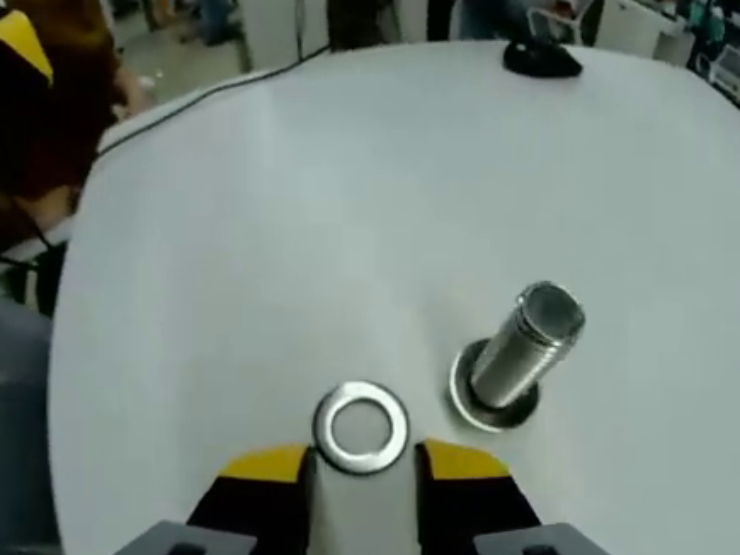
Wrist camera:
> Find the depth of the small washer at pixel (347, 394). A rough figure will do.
14 centimetres.
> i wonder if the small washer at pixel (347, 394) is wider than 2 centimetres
Yes.
